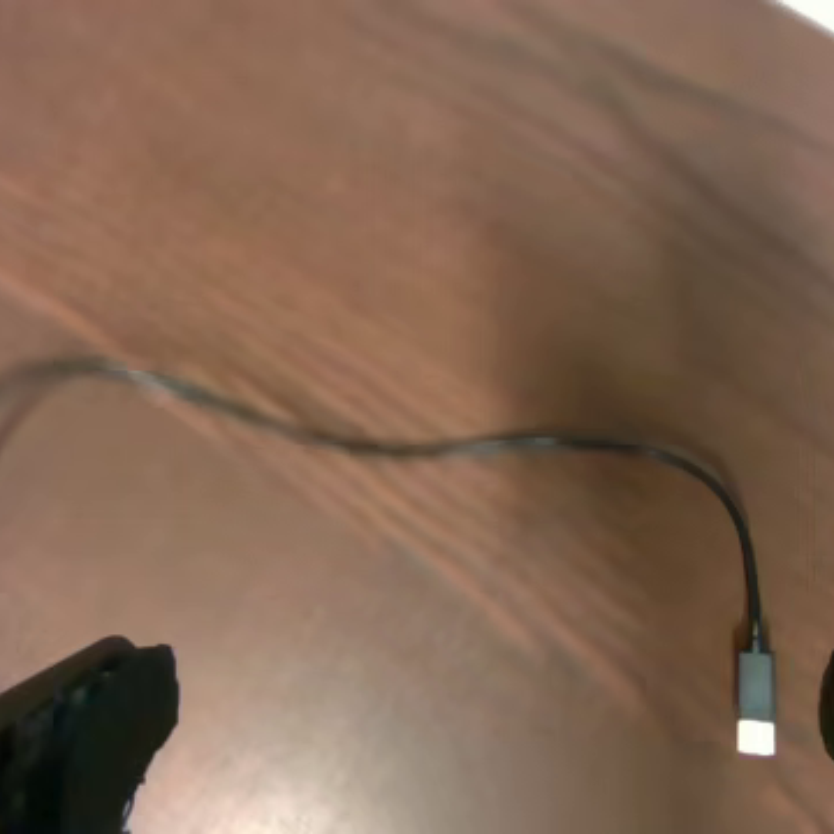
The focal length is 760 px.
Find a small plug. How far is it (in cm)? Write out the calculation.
Position in the image: (758, 663)
Endpoints: (756, 652), (756, 754)
Size in the image = 754 - 652 = 102 px
True size: about 3.9 cm
Depth = focal length * true size / size in the image = 760 * 3.9 / 102 = 29.1 cm
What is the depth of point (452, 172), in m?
0.36
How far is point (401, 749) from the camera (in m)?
0.29
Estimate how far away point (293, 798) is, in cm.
28.6
